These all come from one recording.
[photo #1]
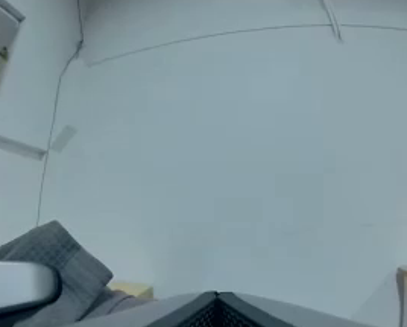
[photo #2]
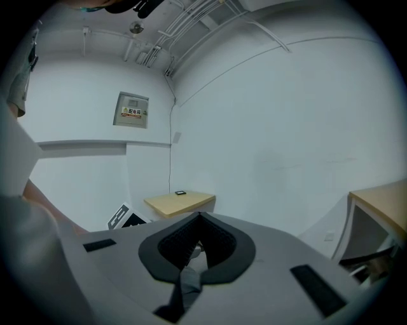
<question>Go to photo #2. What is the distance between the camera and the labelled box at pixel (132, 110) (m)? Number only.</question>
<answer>1.021</answer>
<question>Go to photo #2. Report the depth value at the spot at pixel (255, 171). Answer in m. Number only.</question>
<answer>0.725</answer>
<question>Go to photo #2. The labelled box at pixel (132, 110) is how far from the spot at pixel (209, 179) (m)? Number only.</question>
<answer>1.352</answer>
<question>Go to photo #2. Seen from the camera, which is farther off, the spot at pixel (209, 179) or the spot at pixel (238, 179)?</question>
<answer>spot at pixel (209, 179)</answer>
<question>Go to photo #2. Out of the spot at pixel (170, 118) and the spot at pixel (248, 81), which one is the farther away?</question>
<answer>spot at pixel (170, 118)</answer>
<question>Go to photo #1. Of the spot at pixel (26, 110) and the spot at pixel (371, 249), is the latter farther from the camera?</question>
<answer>No.</answer>
